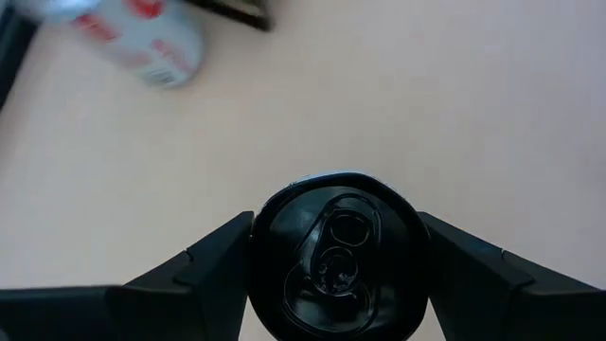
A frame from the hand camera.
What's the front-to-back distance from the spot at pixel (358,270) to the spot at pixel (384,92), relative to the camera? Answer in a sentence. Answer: The camera's distance to the spot at pixel (384,92) is greater than its distance to the spot at pixel (358,270) by 18.4 centimetres.
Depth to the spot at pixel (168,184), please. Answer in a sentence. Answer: The spot at pixel (168,184) is at a depth of 29.0 centimetres.
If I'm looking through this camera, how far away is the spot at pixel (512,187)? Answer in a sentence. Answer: Judging by eye, the spot at pixel (512,187) is 27.2 centimetres from the camera.
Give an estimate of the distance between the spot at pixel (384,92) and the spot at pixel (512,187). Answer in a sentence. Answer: Taking depth into account, the spot at pixel (384,92) and the spot at pixel (512,187) are 14.2 centimetres apart.
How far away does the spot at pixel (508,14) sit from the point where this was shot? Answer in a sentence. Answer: The z-distance from the camera to the spot at pixel (508,14) is 27.8 centimetres.
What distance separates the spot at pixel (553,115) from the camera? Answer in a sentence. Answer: Judging by eye, the spot at pixel (553,115) is 27.2 centimetres from the camera.
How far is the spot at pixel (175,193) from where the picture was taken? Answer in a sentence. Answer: The spot at pixel (175,193) is at a depth of 28.9 centimetres.
